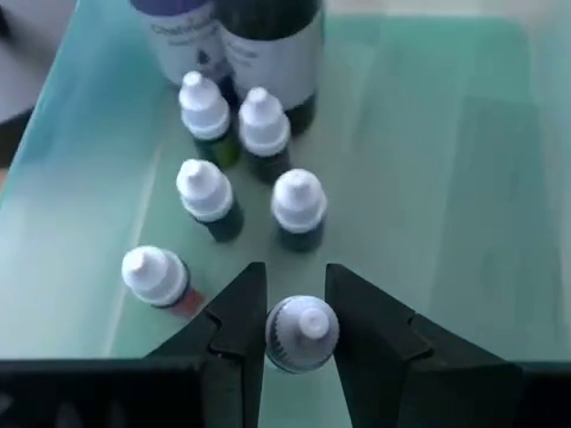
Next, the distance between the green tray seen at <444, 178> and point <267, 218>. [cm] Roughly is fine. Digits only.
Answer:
8
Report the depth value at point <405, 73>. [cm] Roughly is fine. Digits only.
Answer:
19
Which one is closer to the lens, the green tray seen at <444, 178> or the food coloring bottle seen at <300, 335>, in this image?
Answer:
food coloring bottle
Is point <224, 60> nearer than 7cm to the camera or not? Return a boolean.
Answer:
false
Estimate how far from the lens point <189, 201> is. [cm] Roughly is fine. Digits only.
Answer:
13
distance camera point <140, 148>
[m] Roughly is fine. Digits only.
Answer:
0.18
